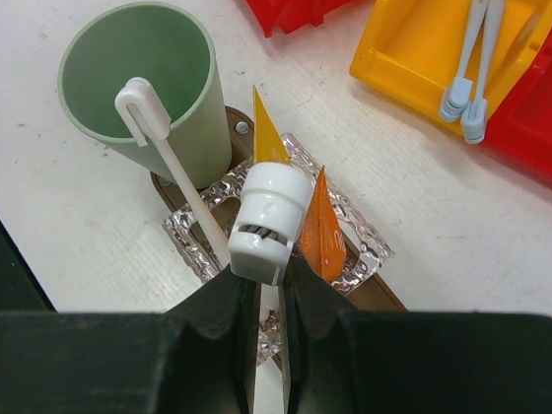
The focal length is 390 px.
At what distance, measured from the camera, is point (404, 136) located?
346 millimetres

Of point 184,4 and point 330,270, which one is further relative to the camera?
point 184,4

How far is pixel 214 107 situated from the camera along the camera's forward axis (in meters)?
0.22

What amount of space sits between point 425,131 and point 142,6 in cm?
25.0

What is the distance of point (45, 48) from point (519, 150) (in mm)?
467

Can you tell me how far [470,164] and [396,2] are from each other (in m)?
0.15

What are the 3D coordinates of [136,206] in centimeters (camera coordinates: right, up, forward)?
(-12.7, 0.0, 35.4)

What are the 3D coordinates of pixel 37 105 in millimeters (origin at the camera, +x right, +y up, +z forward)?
(-243, 103, 392)

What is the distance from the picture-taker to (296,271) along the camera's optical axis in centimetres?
10.9

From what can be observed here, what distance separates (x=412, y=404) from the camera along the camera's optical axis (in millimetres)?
29

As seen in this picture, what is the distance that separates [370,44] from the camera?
315mm

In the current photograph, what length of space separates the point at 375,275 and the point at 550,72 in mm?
252

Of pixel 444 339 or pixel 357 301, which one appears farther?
pixel 357 301

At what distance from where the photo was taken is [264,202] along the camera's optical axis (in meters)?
0.08

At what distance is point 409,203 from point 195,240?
19.2 cm

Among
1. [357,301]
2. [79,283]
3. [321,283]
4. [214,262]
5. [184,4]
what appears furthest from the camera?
[184,4]

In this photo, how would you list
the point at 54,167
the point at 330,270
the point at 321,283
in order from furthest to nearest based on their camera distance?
the point at 54,167
the point at 330,270
the point at 321,283

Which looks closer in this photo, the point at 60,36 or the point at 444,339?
the point at 444,339

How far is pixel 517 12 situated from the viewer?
0.36m

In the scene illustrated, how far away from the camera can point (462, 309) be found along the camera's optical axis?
0.31 metres

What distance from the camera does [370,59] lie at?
1.055ft

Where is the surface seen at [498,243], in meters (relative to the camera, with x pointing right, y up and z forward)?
(0.182, -0.030, 0.316)

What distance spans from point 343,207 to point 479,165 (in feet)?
0.58
